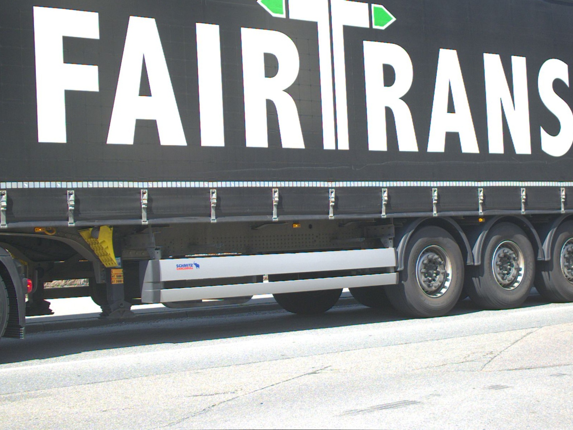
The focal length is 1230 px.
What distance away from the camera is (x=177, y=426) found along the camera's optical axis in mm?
7820

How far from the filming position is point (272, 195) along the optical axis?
12179 millimetres

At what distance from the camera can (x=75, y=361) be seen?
10.8 meters

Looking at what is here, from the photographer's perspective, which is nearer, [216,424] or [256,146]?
[216,424]

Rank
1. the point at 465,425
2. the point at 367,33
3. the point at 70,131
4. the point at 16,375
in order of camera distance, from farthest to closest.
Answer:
the point at 367,33 > the point at 70,131 > the point at 16,375 > the point at 465,425

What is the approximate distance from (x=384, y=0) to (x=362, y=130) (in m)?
1.46

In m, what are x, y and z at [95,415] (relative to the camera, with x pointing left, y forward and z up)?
(1.25, 8.02, -1.30)

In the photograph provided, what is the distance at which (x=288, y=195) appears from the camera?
40.3 feet

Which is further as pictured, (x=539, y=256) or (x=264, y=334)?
(x=539, y=256)

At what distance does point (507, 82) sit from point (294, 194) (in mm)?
3550

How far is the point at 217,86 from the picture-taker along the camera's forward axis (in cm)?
1197

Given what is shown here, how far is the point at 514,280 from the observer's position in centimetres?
1480

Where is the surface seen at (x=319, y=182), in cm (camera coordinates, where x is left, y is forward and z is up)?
(-35, 1277, 34)

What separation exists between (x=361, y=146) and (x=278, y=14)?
5.54ft

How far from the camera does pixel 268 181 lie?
40.3ft

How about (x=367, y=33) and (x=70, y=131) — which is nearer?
(x=70, y=131)

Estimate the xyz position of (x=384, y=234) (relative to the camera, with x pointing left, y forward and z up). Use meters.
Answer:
(-1.10, 13.80, -0.21)

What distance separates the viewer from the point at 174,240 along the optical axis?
1224 centimetres

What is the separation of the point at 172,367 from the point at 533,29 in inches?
283

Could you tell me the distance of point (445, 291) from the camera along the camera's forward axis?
14.2 m

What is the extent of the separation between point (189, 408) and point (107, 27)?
4.27 m

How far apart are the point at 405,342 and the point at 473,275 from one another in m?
3.06

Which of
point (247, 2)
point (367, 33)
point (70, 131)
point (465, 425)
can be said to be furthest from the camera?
point (367, 33)
